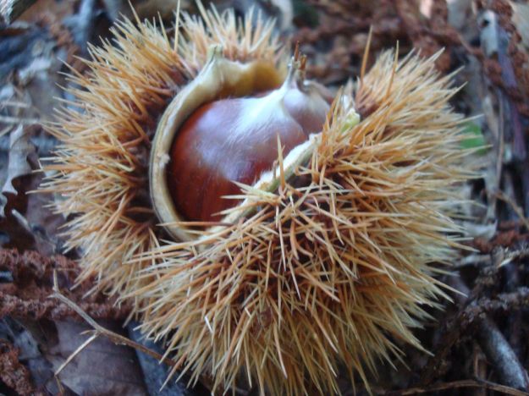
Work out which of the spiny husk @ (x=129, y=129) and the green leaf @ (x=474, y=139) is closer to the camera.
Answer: spiny husk
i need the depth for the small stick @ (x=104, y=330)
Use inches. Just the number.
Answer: 5.0
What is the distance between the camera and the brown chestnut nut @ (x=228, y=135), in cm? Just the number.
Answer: 12.6
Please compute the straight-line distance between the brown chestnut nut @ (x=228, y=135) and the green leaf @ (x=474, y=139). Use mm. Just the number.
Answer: 63
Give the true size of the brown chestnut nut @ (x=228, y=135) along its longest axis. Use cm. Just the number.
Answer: 3.4
